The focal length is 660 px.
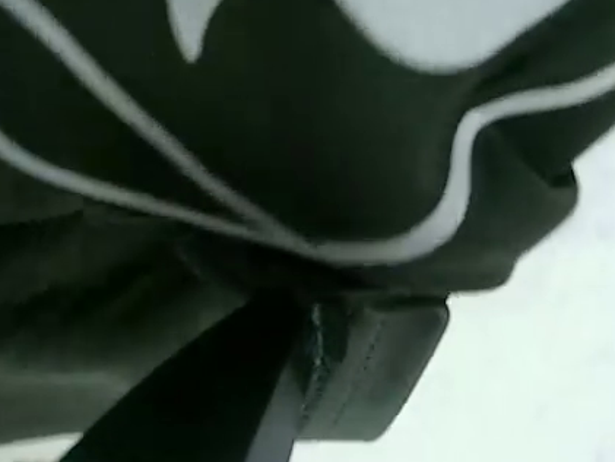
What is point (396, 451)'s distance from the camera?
0.566 ft

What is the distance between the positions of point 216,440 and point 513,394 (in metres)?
0.096

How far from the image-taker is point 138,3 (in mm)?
73

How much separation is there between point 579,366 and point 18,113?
0.133 metres

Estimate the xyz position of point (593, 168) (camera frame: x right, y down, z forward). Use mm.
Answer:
(59, -13, 134)

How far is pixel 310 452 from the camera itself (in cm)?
17.3

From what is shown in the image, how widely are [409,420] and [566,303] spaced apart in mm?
49

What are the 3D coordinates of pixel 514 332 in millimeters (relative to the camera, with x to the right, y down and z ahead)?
(48, 24, 154)

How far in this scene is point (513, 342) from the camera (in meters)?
0.155

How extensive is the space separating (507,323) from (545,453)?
0.042m

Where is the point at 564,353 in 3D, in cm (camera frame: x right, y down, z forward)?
(6.1, 2.9, 15.6)

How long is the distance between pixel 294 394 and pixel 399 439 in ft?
0.227

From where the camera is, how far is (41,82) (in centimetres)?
8.0

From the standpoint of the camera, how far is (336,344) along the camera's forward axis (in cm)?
12.5

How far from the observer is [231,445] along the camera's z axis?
0.089m

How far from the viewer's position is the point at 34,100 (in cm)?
8.2

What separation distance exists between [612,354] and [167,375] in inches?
4.21

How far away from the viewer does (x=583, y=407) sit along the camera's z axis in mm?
163
